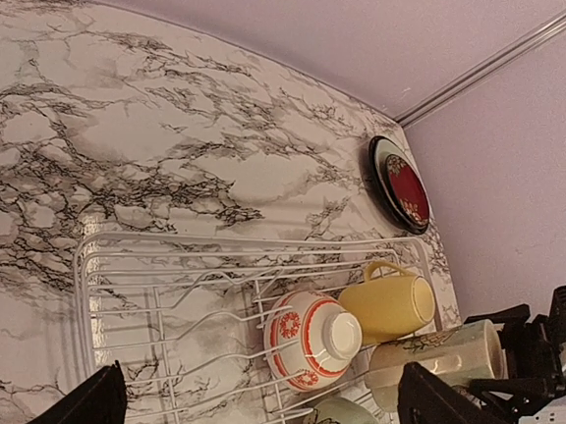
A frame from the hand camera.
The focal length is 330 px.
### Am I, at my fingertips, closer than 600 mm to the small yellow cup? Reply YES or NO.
YES.

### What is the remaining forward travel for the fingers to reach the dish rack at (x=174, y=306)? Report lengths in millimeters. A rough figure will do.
175 mm.

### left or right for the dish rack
Left.

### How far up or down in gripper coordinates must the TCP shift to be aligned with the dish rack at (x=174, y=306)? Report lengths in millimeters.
Down: 117 mm.

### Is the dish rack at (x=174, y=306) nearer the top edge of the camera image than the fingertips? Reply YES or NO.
YES.

